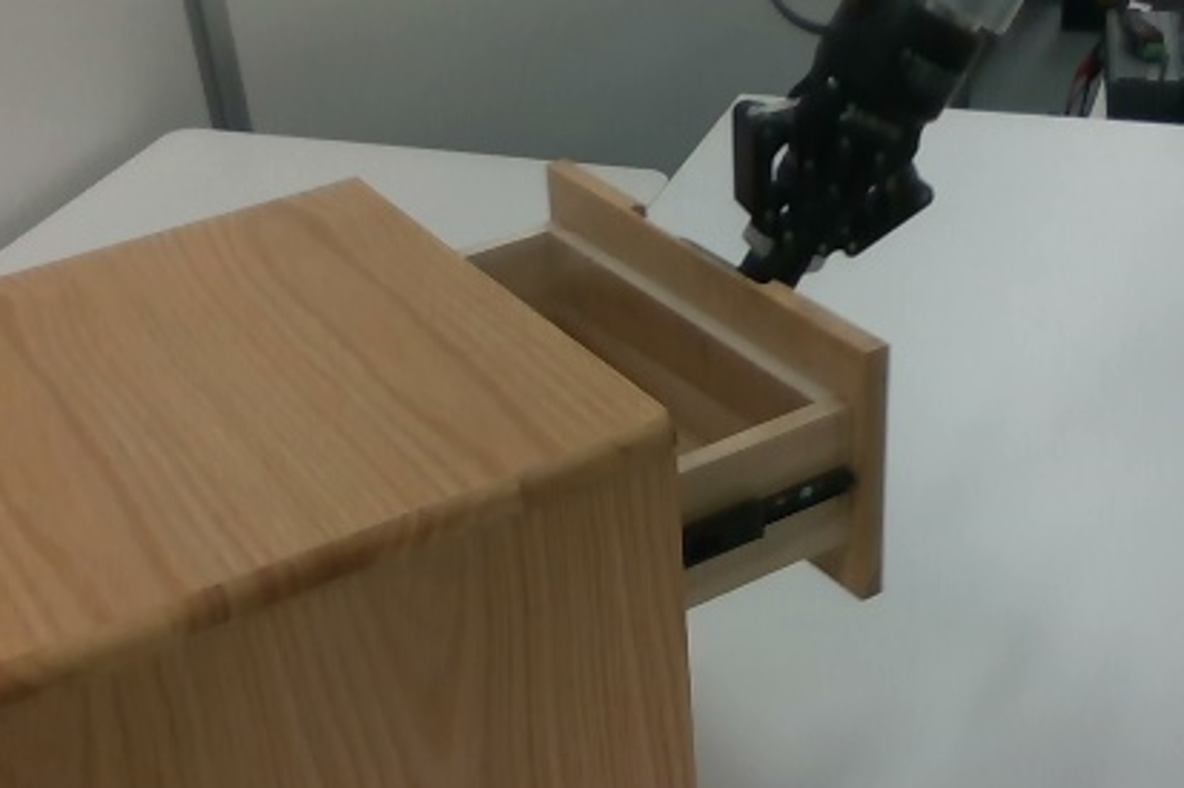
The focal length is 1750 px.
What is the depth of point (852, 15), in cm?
88.1
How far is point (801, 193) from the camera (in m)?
0.92
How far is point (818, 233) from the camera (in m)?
0.94
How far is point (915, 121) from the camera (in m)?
0.89
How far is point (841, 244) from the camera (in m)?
0.96
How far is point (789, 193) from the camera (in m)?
0.93
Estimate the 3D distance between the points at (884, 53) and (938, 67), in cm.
2.9
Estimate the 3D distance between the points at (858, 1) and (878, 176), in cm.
9.1
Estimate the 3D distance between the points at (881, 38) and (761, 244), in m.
0.13
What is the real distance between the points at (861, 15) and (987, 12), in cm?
6.2
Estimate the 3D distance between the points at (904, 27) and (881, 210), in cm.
11.5
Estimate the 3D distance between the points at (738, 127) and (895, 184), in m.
0.10
